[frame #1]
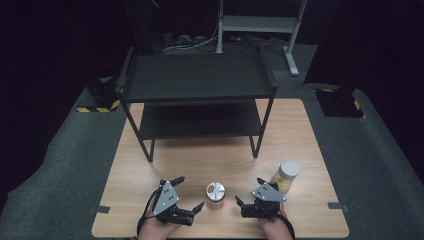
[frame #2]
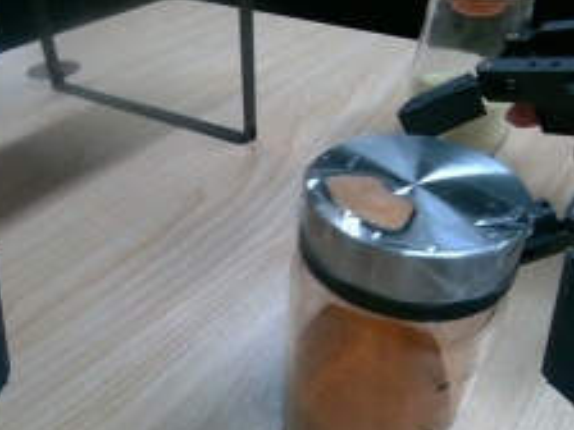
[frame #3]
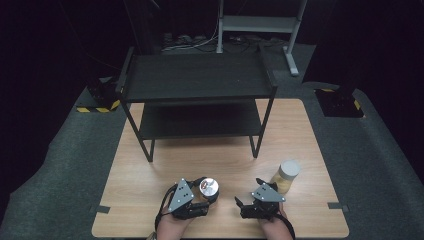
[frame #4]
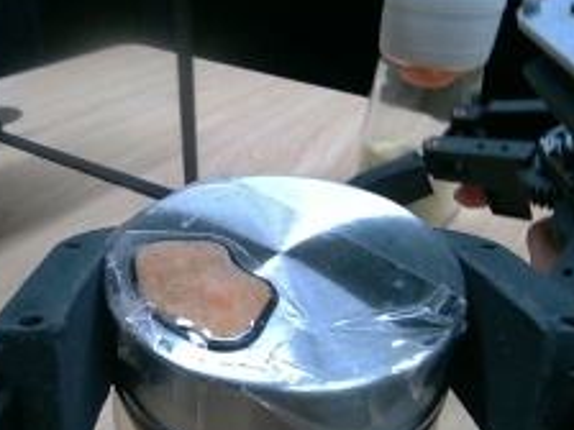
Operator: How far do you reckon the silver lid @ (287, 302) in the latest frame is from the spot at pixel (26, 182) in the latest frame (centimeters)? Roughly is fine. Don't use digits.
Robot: thirty-three centimetres
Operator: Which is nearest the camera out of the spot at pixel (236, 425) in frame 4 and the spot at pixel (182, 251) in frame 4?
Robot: the spot at pixel (236, 425) in frame 4
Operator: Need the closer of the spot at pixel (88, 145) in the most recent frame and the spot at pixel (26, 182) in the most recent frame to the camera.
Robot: the spot at pixel (26, 182) in the most recent frame
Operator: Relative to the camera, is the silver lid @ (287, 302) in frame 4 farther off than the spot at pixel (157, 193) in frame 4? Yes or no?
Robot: no
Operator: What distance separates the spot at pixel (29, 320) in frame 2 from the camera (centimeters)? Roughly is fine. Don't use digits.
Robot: twenty-three centimetres
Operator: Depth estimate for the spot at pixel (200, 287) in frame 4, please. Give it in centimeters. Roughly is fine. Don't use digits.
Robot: eight centimetres
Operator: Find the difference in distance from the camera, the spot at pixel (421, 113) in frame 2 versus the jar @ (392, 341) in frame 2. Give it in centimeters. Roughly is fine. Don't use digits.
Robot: fourteen centimetres
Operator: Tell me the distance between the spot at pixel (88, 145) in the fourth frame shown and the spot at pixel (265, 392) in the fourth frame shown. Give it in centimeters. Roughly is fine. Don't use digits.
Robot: forty centimetres
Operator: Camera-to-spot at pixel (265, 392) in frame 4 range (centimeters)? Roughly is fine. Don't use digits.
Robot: seven centimetres
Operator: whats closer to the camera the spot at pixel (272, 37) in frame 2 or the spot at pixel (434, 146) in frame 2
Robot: the spot at pixel (434, 146) in frame 2
